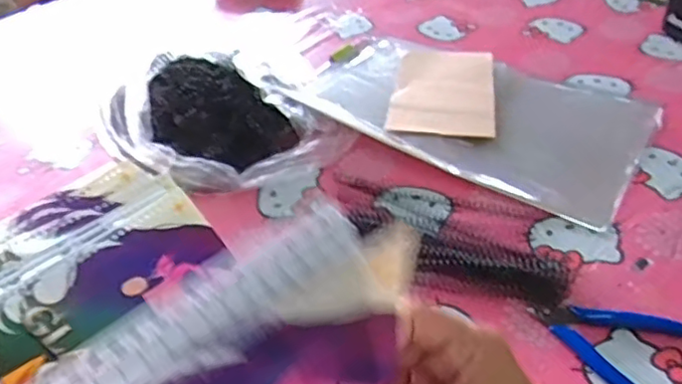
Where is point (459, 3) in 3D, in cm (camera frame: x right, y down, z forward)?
(18.8, -29.8, 99.2)

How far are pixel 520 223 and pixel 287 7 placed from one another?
638 millimetres

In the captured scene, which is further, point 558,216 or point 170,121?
point 170,121

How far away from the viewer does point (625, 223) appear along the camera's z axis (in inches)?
23.47

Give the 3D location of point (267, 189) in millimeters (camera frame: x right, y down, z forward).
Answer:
(-79, -3, 677)

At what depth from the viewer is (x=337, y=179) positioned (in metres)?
0.678

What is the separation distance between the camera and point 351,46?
0.889 metres

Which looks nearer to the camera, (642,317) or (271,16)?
(642,317)

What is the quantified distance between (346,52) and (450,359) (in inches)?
26.10

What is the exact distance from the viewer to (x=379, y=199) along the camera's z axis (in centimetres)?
65.6

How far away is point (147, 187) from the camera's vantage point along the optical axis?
57.2 centimetres

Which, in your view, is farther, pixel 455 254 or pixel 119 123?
pixel 119 123

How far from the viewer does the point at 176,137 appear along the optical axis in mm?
730

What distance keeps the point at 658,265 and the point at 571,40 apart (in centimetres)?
44.5

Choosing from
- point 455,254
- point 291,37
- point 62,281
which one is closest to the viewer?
point 62,281

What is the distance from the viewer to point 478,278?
548 millimetres

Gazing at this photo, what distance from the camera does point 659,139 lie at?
0.683 m

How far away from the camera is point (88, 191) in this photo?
571 mm

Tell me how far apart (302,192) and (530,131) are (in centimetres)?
27.0

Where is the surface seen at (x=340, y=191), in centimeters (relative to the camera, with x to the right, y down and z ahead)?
(-0.1, -0.1, 66.6)

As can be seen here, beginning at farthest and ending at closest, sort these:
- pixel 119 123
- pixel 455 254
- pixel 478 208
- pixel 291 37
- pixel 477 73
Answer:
pixel 291 37 → pixel 477 73 → pixel 119 123 → pixel 478 208 → pixel 455 254

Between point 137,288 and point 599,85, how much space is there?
603 mm

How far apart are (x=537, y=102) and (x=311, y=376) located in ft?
1.939
